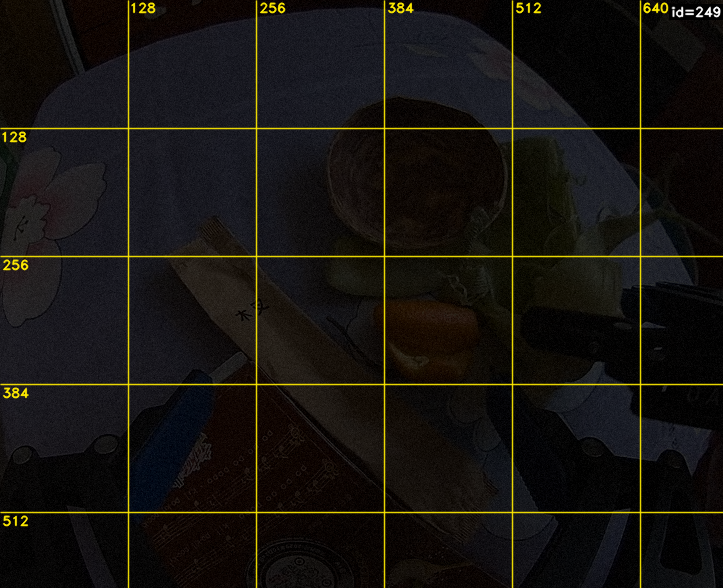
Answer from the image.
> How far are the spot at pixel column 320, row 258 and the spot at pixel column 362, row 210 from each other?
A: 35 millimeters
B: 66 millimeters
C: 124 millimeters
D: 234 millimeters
A
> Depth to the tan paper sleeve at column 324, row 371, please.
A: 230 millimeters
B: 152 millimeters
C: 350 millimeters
B
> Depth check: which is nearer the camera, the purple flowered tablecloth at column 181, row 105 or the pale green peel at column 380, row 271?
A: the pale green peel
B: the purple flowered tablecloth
A
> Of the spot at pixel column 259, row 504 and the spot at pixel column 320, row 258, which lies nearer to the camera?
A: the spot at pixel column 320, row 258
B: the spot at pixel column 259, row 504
B
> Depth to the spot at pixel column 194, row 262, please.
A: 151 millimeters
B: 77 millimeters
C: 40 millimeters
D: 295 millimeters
A
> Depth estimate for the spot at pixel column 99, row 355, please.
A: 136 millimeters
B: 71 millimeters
A
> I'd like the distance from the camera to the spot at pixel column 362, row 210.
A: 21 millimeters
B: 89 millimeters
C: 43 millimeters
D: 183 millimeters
D
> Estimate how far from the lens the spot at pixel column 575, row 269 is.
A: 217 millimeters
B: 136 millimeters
B
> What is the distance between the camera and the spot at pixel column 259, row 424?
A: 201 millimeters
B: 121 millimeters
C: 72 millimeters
B
